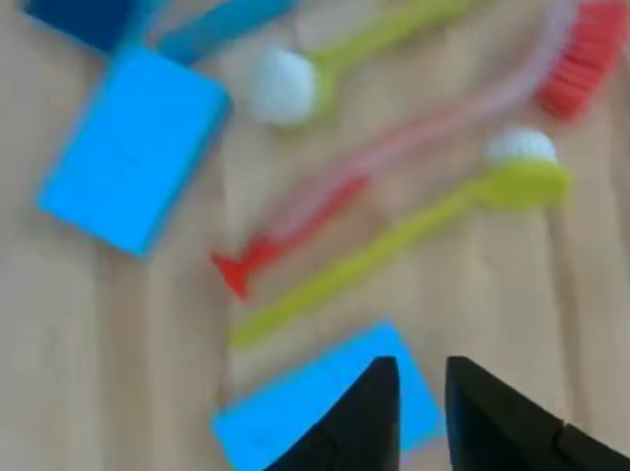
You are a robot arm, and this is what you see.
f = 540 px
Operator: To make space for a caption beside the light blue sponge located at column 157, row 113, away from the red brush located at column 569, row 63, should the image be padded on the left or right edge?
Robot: left
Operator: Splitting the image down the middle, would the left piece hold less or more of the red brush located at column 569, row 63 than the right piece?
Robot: less
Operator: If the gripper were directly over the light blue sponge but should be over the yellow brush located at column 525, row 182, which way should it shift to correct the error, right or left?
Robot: right
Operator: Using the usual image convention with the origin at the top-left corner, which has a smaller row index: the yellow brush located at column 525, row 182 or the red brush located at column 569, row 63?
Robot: the red brush
